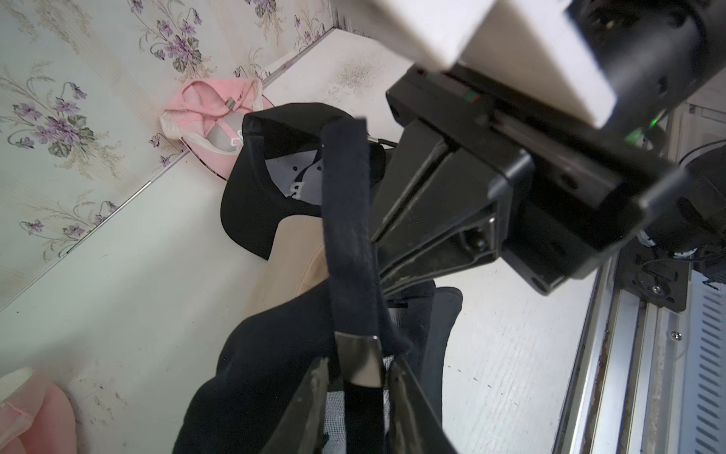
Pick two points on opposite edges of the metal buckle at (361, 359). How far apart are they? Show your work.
True size ≈ 1.4 cm
Opposite edges: (339, 359), (382, 359)
Size in pixels = 382 − 339 = 43 px
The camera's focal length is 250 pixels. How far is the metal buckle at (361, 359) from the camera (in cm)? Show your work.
Distance from the camera = focal length × true size ÷ size in pixels = 250 × 1.4 ÷ 43 = 8.1 cm
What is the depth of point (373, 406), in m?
0.085
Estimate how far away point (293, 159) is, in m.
0.461
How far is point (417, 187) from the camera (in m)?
0.098
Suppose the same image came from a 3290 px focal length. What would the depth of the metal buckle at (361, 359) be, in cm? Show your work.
Distance from the camera = focal length × true size ÷ size in pixels = 3290 × 1.4 ÷ 43 = 107.1 cm
